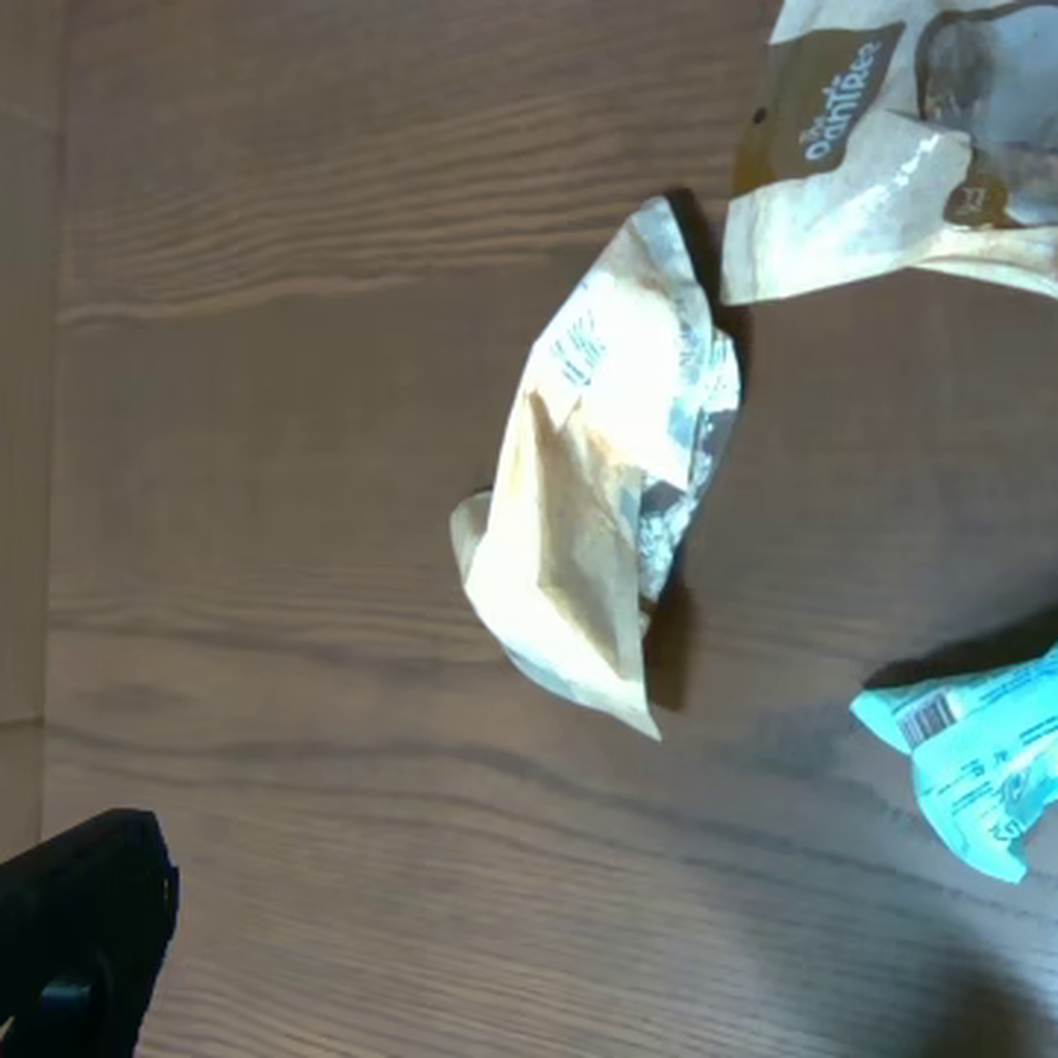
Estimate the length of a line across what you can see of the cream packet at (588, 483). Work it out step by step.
Real span ≈ 20.7 cm
Opposite edges: (539, 684), (659, 199)
Span in pixels = √((659 − 539)² + (684 − 199)²) = 500 px
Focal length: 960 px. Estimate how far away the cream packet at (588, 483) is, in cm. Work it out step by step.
Depth = focal length × real span ÷ span in pixels = 960 × 20.7 ÷ 500 = 39.7 cm
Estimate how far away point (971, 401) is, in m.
0.361
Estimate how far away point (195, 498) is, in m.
0.552
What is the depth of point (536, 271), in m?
0.450
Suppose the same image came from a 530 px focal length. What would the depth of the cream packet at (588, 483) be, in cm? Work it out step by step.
Depth = focal length × real span ÷ span in pixels = 530 × 20.7 ÷ 500 = 21.9 cm
